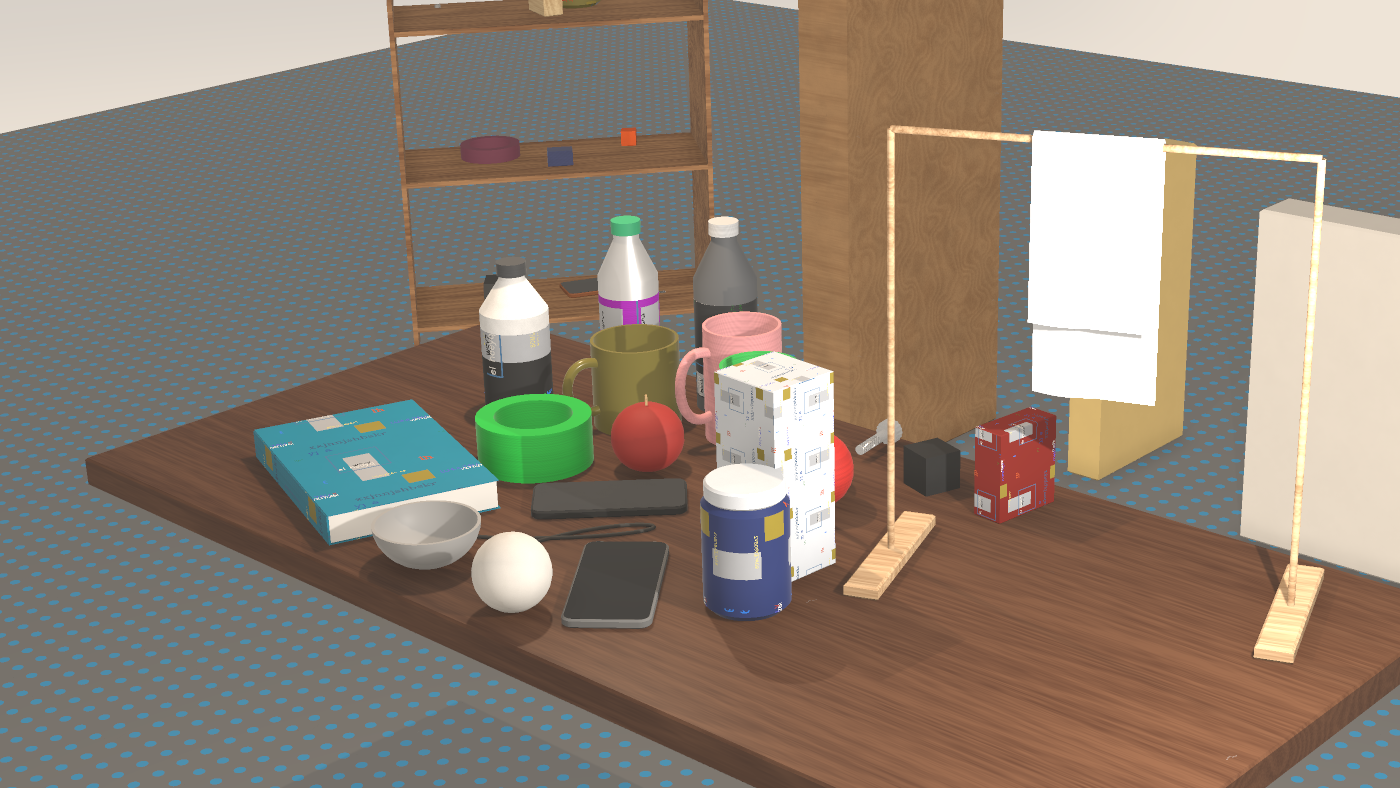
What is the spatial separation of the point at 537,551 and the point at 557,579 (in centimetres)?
8.5

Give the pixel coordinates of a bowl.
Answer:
[426, 533]

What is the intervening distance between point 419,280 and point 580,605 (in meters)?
3.24

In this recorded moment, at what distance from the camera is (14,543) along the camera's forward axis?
371.3 cm

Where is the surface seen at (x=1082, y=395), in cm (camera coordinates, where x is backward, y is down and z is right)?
(-179.8, 0.1, 30.9)

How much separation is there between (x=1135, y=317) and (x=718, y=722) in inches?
17.91

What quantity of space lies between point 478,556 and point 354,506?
0.693 ft

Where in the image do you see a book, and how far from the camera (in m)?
[370, 467], 2.069 m

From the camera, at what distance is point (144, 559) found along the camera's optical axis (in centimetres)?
363.7

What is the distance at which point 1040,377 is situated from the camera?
1.81 m

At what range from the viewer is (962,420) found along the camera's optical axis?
401.8 cm

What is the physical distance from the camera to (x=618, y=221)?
2.23 meters

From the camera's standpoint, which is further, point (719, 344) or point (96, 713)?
point (96, 713)

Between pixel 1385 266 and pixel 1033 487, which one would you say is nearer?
pixel 1033 487

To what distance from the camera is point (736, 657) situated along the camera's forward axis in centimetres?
175.2

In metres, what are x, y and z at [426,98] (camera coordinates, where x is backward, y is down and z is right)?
(-6.687, -0.889, -0.823)

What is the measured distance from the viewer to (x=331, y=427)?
216.7 cm

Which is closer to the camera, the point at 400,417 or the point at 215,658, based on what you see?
the point at 400,417

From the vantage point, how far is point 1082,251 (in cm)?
174.0
